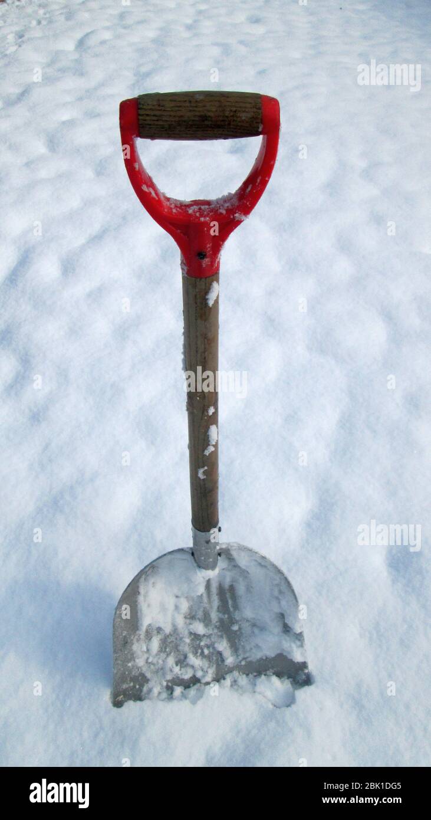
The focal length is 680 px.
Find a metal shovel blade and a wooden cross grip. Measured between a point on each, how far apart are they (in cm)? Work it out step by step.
Metal shovel blade: pixel (206, 624), depth ≈ 94.0 cm
Wooden cross grip: pixel (200, 115), depth ≈ 63.7 cm
Gap in the image plane ≈ 57.4 cm
Depth gap = 94.0 − 63.7 = 30.3 cm
Distance = √(gap in the image plane² + depth gap²) = √(57.4² + 30.3²) = 64.9 cm
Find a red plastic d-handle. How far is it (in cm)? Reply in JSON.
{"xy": [200, 214], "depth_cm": 67.9}
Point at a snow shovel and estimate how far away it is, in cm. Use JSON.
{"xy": [206, 578], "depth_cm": 97.5}
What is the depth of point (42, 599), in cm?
100.3
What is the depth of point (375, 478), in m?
1.167
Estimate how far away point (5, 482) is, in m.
1.137
